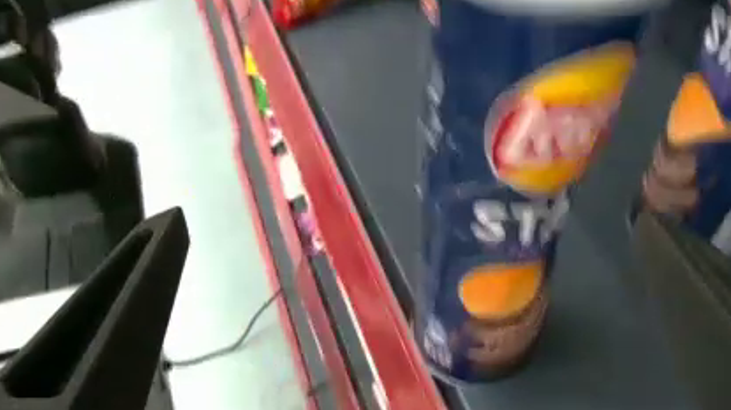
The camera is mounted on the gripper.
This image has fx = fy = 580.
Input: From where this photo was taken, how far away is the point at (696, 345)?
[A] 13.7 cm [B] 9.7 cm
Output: [B]
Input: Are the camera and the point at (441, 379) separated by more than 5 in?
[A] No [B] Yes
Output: [B]
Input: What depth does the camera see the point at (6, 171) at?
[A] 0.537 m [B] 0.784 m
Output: [A]
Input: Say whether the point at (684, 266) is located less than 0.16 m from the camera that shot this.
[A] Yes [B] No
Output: [A]
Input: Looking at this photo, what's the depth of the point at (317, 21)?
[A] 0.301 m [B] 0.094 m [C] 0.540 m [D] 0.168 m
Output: [C]
